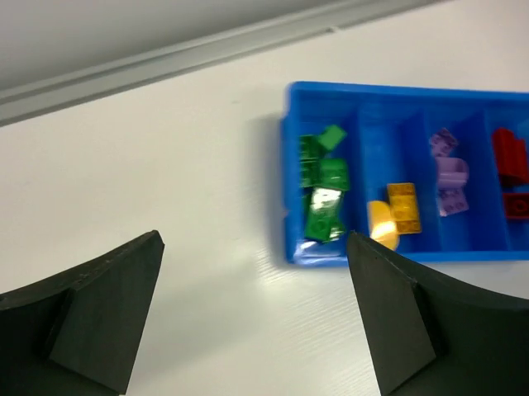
Q1. If the image is covered over from the bottom upward, is the yellow lego at pixel 402,197 hidden before the green brick at pixel 333,135?
A1. Yes

Q2. If the yellow disc slid sideways at a constant speed, which way, right or left, would get it out of the photo sooner?
A2. Right

